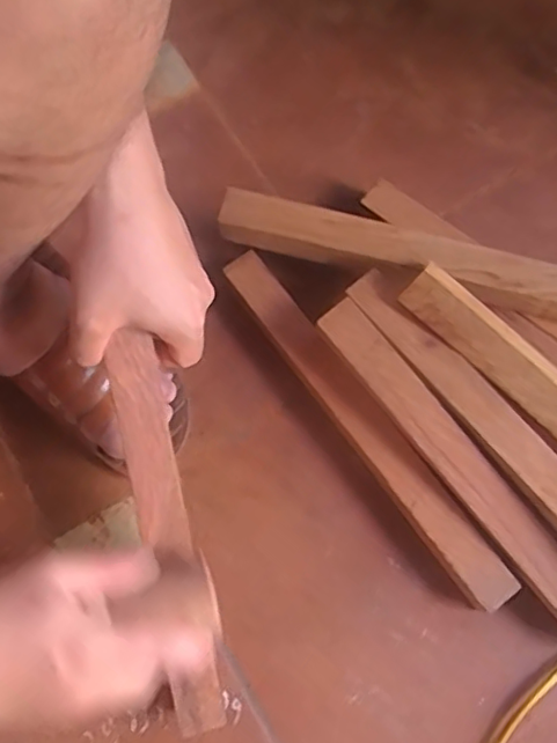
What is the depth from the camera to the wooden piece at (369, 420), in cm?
50.9
